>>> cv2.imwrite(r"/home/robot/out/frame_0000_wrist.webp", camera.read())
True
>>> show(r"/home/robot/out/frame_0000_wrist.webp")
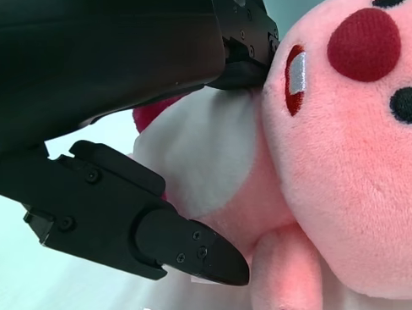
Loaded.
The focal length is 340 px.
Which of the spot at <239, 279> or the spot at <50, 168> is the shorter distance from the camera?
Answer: the spot at <50, 168>
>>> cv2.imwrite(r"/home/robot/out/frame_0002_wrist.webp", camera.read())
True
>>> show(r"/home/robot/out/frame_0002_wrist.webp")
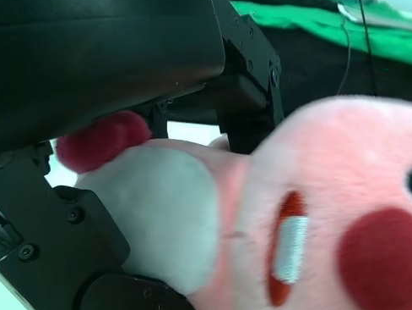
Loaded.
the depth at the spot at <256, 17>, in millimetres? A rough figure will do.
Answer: ~676 mm
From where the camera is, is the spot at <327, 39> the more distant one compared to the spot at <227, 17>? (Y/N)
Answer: Y
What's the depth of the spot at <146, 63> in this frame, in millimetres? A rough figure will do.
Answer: ~69 mm
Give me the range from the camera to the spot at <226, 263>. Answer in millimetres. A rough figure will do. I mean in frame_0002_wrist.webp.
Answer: ~83 mm
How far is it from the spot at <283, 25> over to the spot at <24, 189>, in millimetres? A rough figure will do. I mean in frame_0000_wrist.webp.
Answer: ~238 mm
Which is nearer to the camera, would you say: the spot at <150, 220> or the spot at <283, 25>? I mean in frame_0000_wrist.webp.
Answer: the spot at <150, 220>
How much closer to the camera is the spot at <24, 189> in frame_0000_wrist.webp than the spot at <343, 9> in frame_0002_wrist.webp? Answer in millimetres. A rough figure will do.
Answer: 837 mm
